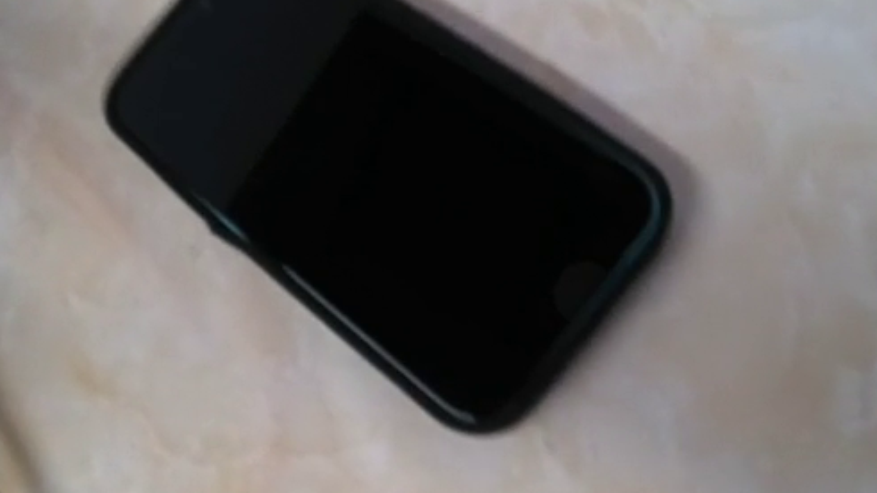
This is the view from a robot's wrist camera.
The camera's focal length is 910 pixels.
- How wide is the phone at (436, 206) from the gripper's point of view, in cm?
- 7.6 centimeters
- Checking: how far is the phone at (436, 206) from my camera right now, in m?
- 0.215 meters
